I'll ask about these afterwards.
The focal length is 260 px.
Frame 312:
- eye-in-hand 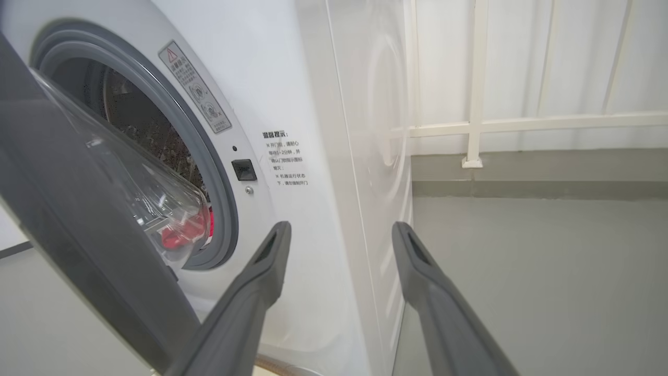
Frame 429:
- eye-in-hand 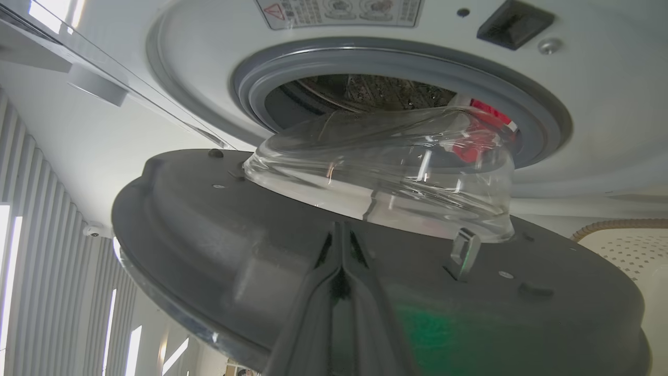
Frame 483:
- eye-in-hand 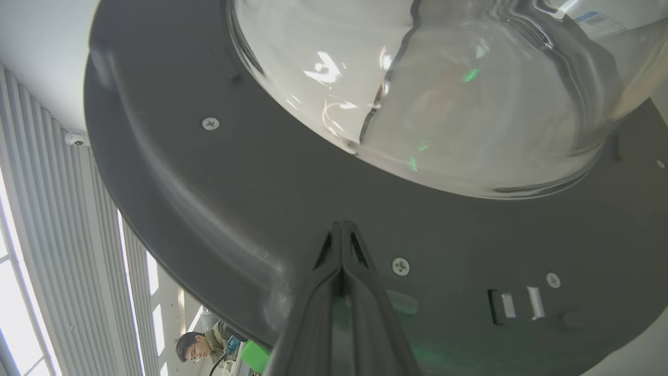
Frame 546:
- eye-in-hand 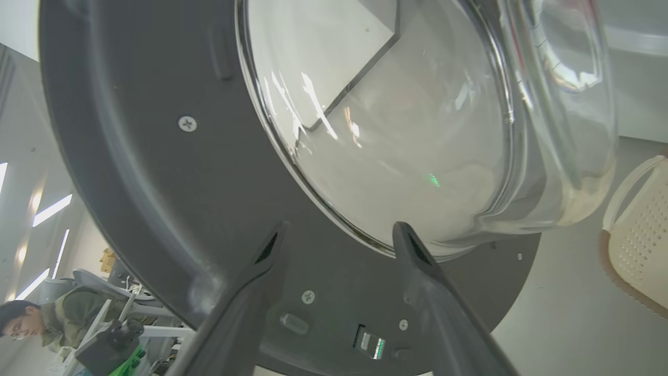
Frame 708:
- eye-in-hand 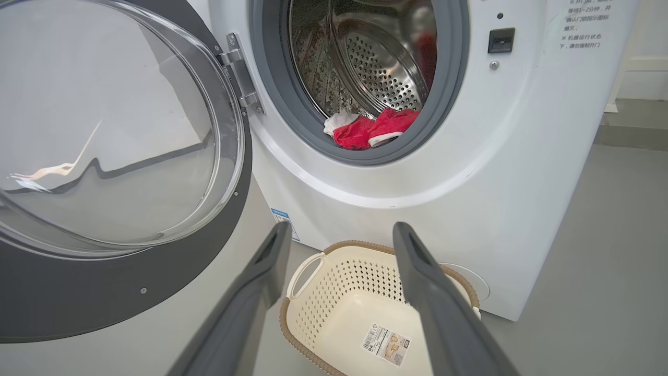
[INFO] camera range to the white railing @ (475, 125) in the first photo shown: 100 cm
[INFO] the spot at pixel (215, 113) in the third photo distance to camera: 13 cm
